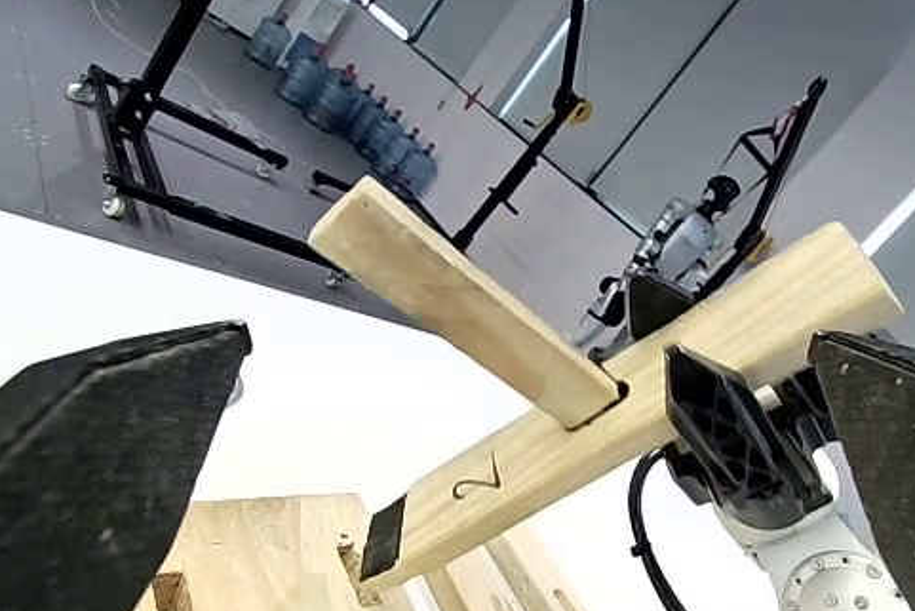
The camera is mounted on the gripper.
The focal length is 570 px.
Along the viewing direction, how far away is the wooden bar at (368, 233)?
172 millimetres.
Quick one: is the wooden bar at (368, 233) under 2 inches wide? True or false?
True.
